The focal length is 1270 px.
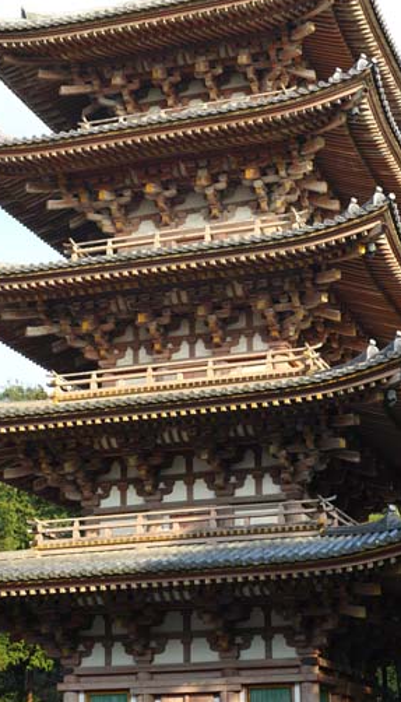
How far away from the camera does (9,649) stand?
60.1 meters

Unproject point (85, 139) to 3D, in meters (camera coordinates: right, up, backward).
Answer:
(-2.59, 4.78, -28.35)

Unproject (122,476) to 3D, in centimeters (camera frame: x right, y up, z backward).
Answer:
(-170, -270, -2780)

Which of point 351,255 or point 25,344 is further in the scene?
point 25,344

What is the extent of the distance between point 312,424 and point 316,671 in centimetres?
467

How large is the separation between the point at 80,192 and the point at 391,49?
27.7 feet

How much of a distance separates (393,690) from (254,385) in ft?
94.8

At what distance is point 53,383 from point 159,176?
5.39 m

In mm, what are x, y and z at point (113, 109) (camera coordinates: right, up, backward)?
(-2120, 5889, -30612)

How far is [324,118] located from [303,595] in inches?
384

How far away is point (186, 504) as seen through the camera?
26901 millimetres

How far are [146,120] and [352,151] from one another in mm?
4735

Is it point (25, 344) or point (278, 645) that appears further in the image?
point (25, 344)

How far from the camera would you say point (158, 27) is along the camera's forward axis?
28370mm

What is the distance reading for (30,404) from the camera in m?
27.2

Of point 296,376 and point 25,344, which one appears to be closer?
point 296,376

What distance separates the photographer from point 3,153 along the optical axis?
2911 cm

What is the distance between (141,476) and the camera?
27206 millimetres

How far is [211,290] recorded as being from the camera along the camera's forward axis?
27177 mm

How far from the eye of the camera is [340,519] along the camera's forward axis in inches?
1035

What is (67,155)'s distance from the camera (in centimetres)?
2871
